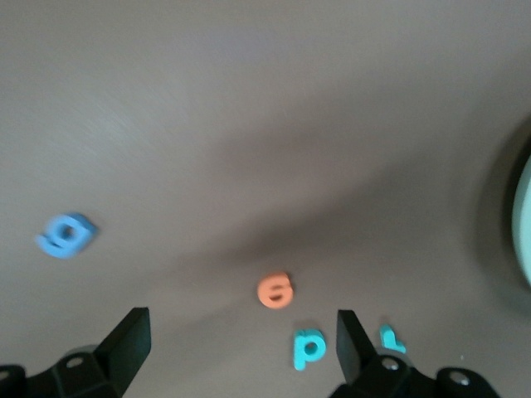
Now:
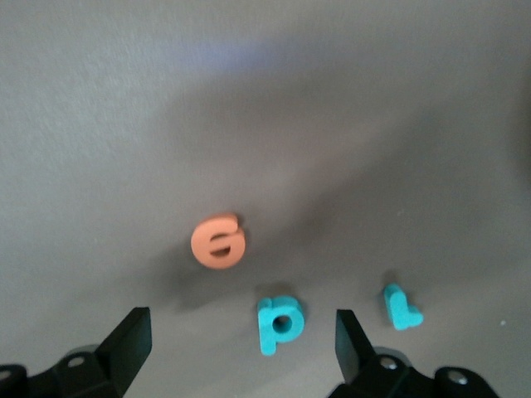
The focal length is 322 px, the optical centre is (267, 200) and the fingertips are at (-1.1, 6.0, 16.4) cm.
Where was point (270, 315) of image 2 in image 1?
[302, 341]
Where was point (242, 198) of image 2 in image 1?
[291, 262]
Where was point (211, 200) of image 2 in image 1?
[271, 262]
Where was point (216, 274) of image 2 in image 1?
[270, 311]
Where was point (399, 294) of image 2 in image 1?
[390, 332]
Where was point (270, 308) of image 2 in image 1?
[303, 337]
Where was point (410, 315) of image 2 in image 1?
[397, 347]
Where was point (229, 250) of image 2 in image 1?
[282, 297]
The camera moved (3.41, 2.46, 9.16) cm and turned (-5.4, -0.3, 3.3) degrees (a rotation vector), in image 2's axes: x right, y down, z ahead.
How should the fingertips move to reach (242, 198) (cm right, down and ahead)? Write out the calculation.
In image 1: (291, 262)
Lens distortion: small
Without the rotation = (291, 262) rotated by (5.4, 0.3, -3.3) degrees = (295, 230)
Shift in x = 295 - 242 = 53 px
Pixels from centre = 295 - 267 = 28 px
Depth = (focal length * move right - pixels from centre * move ahead) / shift = (322 * 3.41 - 28 * 9.16) / 53 = (1098.02 - 256.48) / 53 = 841.54 / 53 = 15.9 cm
Right of the camera = (x - centre x) * depth / focal length = (242 - 267) * 15.9 / 322 = -1.2 cm
Down from the camera = (y - centre y) * depth / focal length = (198 - 200) * 15.9 / 322 = -0.1 cm
Offset = (right, down, depth) - fingertips = (-1.2, -0.1, 15.9) - (-1.1, 6.0, 16.4) = (-0.1, -6.1, -0.5) cm
Between the fingers? no
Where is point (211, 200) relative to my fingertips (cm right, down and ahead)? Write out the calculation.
In image 1: (271, 262)
Lens distortion: small
Without the rotation = (271, 262) rotated by (5.4, 0.3, -3.3) degrees = (275, 231)
Shift in x = 275 - 211 = 64 px
Pixels from centre = 275 - 267 = 8 px
Depth = (focal length * move right - pixels from centre * move ahead) / shift = (322 * 3.41 - 8 * 9.16) / 64 = (1098.02 - 73.28) / 64 = 1024.74 / 64 = 16.0 cm
Right of the camera = (x - centre x) * depth / focal length = (211 - 267) * 16.0 / 322 = -2.8 cm
Down from the camera = (y - centre y) * depth / focal length = (200 - 200) * 16.0 / 322 = 0.0 cm
Offset = (right, down, depth) - fingertips = (-2.8, 0.0, 16.0) - (-1.1, 6.0, 16.4) = (-1.7, -6.0, -0.4) cm
Between the fingers? no
